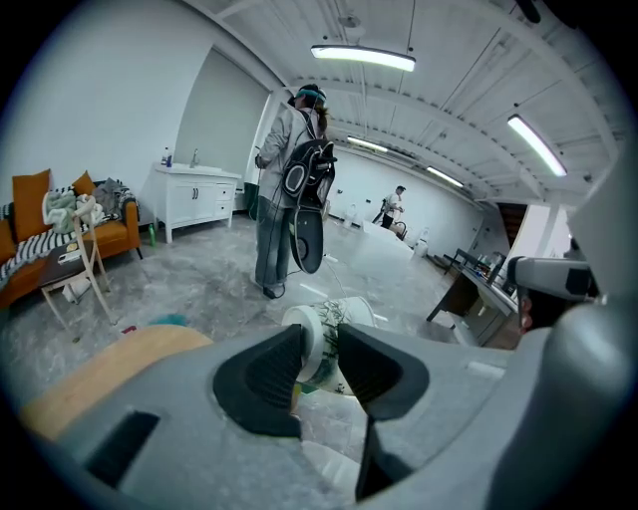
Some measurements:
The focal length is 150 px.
Is the distance from the camera to the point at (411, 327) greater than the distance to the point at (360, 202)? True or false? Answer: false
Is the distance from the camera to the point at (352, 135) greater than the distance to the point at (281, 278)? True or false? Answer: true
Is the distance from the camera to the point at (412, 219) greater than the distance to the point at (229, 221)? True or false? Answer: true
How far from the camera would you say the point at (417, 327) is? Roughly is fine. Answer: ~132 centimetres
